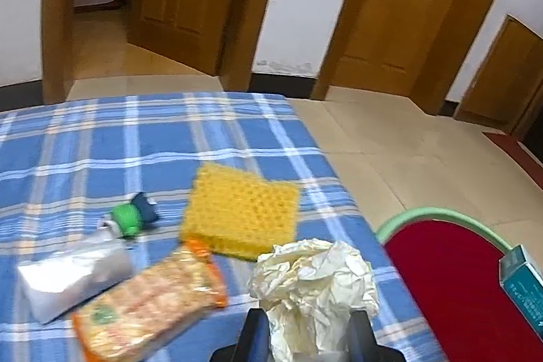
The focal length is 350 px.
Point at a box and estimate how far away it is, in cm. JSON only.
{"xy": [531, 302], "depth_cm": 15.3}
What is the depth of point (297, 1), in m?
1.30
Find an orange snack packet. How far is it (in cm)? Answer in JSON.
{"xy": [146, 309], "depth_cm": 16.8}
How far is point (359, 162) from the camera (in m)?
1.44
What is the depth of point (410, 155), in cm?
162.7
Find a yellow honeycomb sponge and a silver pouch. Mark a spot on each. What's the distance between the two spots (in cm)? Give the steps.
Yellow honeycomb sponge: pixel (239, 209), depth: about 24.3 cm
Silver pouch: pixel (72, 275), depth: about 15.9 cm
Gap across the image: about 9.0 cm
Depth gap = 24.3 - 15.9 = 8.4 cm
Straight-line distance = sqrt(gap across the image^2 + depth gap^2) = sqrt(9.0^2 + 8.4^2) = 12.3 cm
